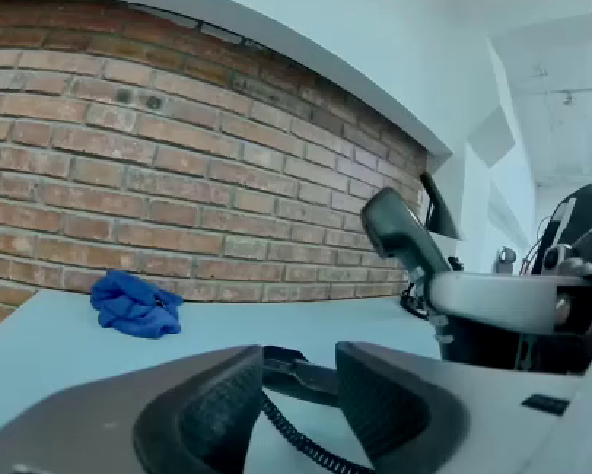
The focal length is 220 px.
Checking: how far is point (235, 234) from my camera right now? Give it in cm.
approximately 52.0 centimetres
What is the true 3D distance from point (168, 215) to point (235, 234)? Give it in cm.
approximately 15.9 centimetres
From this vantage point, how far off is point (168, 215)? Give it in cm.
approximately 43.4 centimetres
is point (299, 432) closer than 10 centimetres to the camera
no
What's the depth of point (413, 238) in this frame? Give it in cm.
approximately 13.8 centimetres
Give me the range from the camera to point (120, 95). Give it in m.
approximately 0.340 metres
